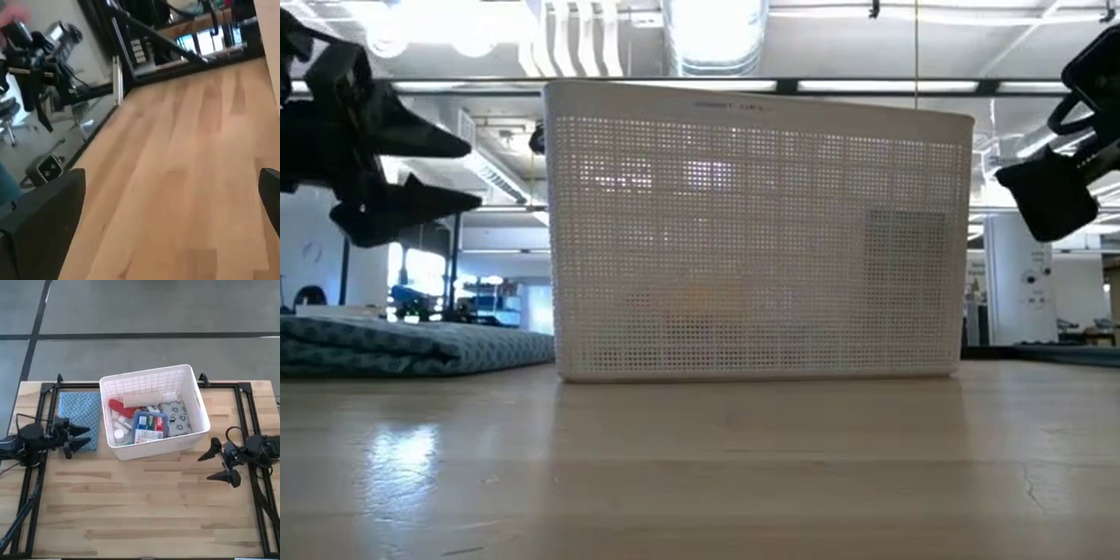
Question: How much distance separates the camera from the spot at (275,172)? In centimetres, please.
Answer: The spot at (275,172) sits about 9.7 cm away.

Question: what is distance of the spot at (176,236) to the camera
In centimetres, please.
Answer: 26.0 cm from the camera.

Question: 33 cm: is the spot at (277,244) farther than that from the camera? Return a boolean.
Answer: false

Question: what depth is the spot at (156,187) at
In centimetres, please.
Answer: Its depth is about 34.2 cm.

